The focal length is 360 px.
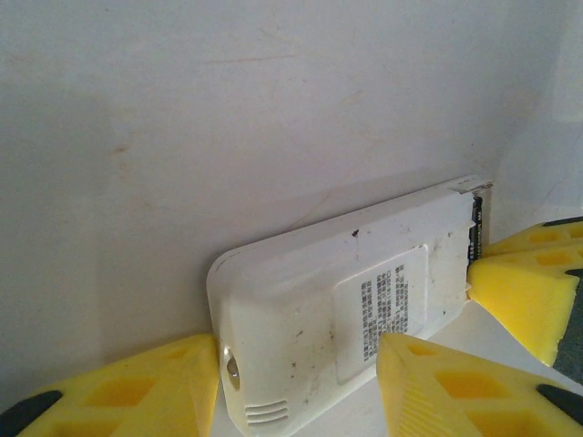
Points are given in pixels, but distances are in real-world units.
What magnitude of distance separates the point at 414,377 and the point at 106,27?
89 mm

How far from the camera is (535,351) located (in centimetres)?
12.1

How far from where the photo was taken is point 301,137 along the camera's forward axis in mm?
99

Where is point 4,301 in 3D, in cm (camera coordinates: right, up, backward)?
(-5.4, -1.6, -6.6)

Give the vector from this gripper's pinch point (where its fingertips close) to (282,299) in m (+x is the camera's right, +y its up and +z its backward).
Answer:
(-0.004, 0.016, 0.012)

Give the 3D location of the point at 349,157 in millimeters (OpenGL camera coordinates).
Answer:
(18, 19, -110)

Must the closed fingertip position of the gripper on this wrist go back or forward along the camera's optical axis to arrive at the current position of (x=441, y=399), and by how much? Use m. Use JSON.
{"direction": "back", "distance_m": 0.033}

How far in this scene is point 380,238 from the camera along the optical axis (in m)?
0.100

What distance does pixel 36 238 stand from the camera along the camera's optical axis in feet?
0.222

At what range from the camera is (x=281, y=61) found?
0.092 metres

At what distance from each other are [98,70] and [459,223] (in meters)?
0.114

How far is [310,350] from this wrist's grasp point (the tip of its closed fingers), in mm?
6

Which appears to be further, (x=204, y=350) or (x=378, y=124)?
(x=378, y=124)

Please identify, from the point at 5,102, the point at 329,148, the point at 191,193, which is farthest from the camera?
the point at 329,148

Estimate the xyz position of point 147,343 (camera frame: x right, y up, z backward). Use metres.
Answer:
(-0.034, -0.030, -0.084)

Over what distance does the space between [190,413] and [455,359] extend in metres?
0.056

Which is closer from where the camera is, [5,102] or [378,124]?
[5,102]

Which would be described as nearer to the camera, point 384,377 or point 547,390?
point 547,390

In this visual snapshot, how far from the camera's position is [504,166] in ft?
0.553

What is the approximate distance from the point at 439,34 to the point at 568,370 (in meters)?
0.122

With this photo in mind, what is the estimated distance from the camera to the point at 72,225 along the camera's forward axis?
71mm

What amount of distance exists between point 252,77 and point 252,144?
16mm

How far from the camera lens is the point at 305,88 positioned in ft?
0.318

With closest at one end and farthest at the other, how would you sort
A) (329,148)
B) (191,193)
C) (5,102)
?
(5,102) → (191,193) → (329,148)

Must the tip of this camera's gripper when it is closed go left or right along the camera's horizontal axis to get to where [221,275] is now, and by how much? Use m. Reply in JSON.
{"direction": "left", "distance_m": 0.017}

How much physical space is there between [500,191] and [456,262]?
0.224 ft

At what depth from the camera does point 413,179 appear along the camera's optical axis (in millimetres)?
130
